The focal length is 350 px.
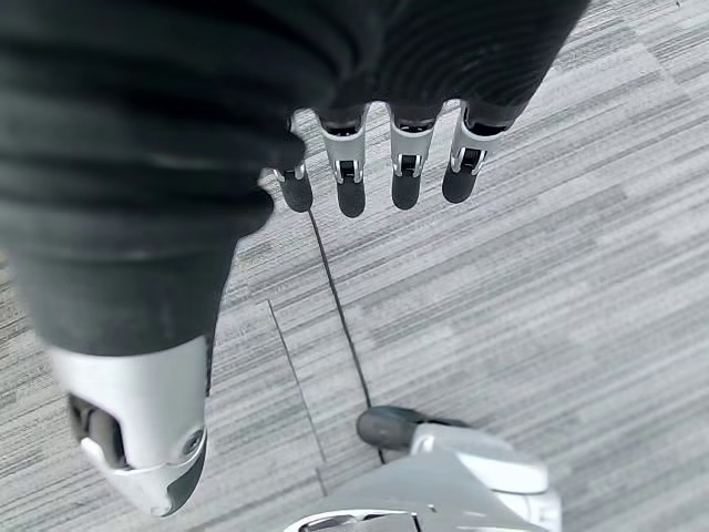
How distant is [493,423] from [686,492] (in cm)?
27.6

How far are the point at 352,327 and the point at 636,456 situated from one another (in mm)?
459

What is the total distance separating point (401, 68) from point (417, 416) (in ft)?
1.797

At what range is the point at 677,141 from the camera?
61.2 cm

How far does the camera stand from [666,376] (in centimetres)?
52.9

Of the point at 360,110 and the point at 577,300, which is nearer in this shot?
the point at 360,110

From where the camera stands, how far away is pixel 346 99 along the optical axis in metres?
0.079

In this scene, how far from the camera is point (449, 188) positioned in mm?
188

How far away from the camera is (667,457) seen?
50.2cm

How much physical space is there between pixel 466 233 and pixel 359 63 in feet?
1.978

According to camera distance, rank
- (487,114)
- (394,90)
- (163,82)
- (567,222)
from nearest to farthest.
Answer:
1. (163,82)
2. (394,90)
3. (487,114)
4. (567,222)

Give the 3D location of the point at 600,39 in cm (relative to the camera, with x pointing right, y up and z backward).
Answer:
(51.7, 47.5, -68.0)

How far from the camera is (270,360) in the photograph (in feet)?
1.996

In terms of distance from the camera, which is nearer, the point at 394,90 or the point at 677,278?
the point at 394,90

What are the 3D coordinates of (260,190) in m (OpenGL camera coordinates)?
(-0.013, 0.016, -0.061)

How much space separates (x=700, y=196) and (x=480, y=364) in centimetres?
47.5

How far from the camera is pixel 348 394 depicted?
0.578 metres

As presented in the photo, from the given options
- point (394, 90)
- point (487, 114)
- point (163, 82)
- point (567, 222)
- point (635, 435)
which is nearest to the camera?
point (163, 82)

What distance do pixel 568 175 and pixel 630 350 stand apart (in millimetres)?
310

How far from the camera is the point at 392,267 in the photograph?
24.49 inches

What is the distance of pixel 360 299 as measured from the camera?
2.017 feet

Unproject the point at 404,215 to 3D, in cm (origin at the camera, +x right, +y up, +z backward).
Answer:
(12.4, 12.1, -64.3)

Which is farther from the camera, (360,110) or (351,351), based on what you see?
(351,351)
